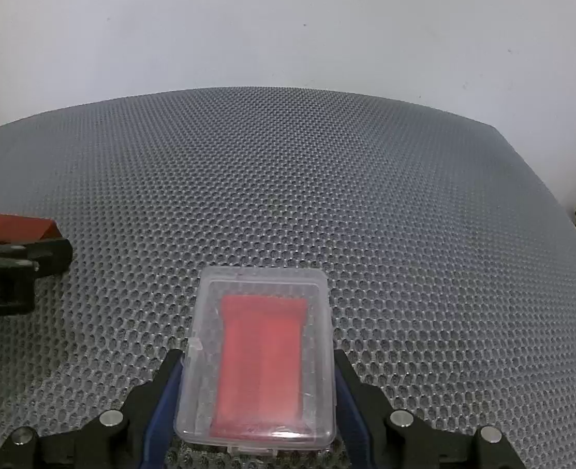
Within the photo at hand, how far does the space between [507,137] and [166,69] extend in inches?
22.76

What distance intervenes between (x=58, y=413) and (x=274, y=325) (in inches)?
4.74

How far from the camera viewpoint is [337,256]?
19.6 centimetres

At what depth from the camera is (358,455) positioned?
0.225ft

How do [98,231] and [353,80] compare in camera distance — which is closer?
[98,231]

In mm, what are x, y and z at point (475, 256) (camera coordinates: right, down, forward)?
(141, 13, 209)

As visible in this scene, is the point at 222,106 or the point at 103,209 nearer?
the point at 103,209

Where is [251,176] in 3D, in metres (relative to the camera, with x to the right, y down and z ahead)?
(-0.029, -0.046, 0.250)

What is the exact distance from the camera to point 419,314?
0.562 feet

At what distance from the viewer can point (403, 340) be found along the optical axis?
157 millimetres

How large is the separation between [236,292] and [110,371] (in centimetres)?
8.0

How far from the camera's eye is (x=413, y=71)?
1.348 ft

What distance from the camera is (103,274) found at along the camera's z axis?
176 millimetres

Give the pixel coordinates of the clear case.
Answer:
(260, 359)

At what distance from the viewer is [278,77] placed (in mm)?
425

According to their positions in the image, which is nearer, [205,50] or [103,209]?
[103,209]

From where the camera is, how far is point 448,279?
191mm

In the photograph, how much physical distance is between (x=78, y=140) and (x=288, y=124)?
0.243 m
